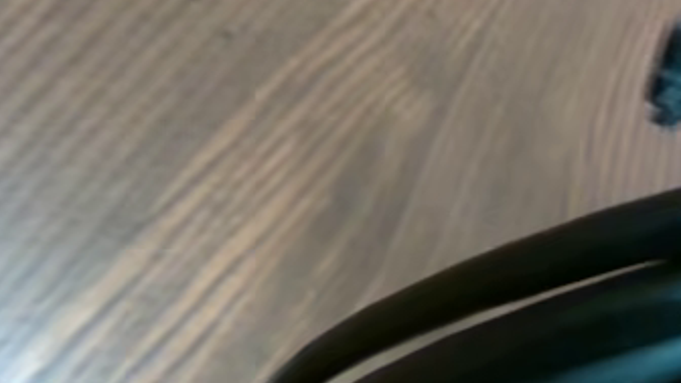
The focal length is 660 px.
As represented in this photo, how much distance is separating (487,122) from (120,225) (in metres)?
0.219

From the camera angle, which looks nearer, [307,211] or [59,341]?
[59,341]

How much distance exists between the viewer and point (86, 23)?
0.267 m

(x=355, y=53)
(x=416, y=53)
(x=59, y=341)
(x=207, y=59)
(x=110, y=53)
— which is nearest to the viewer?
(x=59, y=341)

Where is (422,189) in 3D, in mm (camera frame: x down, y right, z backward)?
(-1, 38, -328)

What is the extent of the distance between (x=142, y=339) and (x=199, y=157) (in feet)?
0.266

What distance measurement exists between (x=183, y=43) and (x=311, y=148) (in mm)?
74

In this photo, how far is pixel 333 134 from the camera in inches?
12.31

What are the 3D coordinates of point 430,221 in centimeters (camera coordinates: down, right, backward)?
(1.5, 4.2, -32.1)

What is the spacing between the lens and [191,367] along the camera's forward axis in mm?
228

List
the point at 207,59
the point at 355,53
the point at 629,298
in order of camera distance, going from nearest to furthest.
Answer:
the point at 629,298, the point at 207,59, the point at 355,53

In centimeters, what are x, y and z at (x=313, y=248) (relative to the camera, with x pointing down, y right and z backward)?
(2.4, -1.2, -27.8)

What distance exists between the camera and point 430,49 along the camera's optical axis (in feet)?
1.243

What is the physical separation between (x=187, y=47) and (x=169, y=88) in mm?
25

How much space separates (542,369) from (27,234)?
198 mm

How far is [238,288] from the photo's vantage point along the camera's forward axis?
0.251 m

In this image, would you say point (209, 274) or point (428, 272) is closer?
point (209, 274)

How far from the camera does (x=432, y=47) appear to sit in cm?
38.1

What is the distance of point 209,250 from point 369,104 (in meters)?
0.124

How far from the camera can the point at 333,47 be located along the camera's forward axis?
1.111 ft

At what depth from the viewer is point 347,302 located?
10.86 inches

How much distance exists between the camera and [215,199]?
263mm

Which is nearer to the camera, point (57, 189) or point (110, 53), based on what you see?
point (57, 189)
